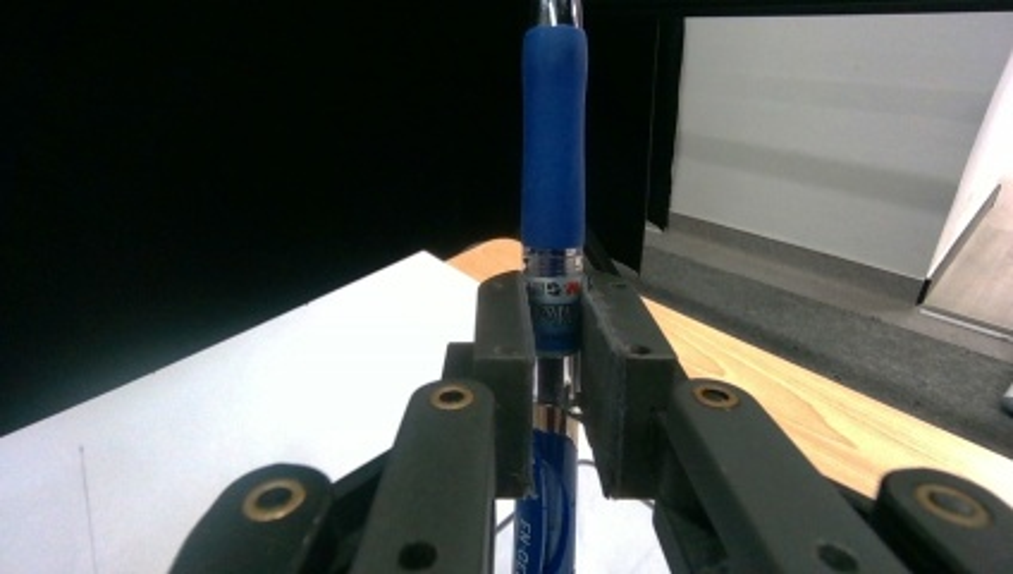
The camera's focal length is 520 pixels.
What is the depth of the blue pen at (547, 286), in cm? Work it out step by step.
Physical size ≈ 1.0 cm
Edge pixels: (526, 286), (581, 287)
Apparent size = √((581 - 526)² + (287 - 286)²) = 55 px
Depth = focal length × physical size / apparent size = 520 × 1.0 / 55 = 9.5 cm
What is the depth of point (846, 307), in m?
1.397
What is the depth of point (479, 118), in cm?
107.6
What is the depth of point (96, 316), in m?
0.694
